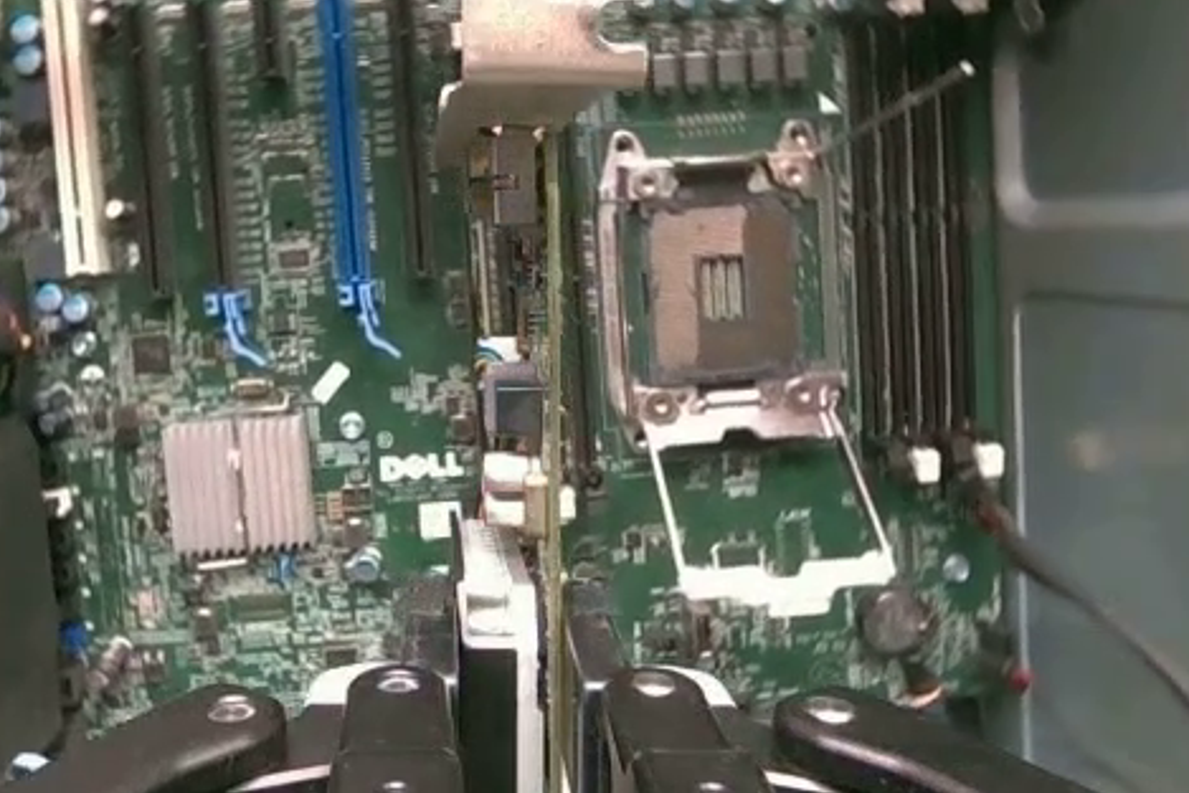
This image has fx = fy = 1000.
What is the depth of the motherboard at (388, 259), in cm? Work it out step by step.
True size ≈ 30.6 cm
Opposite edges: (29, 284), (987, 219)
Apparent size = √((987 - 29)² + (284 - 219)²) = 960 px
Depth = focal length · true size / apparent size = 1000 · 30.6 / 960 = 31.9 cm
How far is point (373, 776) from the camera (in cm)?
8.5
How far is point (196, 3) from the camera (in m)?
0.302
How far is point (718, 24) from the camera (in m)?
0.315
